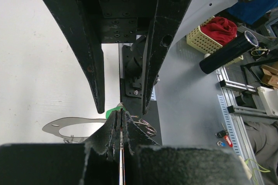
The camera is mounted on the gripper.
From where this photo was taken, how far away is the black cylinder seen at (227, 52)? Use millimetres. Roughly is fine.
Approximately 655mm
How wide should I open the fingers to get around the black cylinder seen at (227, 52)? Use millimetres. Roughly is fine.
Approximately 66mm
